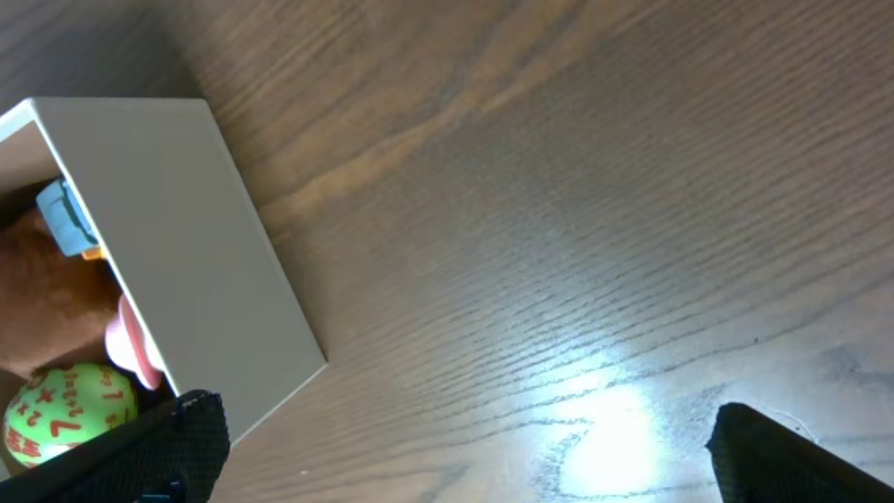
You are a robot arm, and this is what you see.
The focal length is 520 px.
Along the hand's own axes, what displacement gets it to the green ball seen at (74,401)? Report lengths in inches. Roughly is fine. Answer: Move 10 inches to the left, 6 inches down and 7 inches forward.
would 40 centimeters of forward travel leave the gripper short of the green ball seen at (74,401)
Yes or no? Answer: No
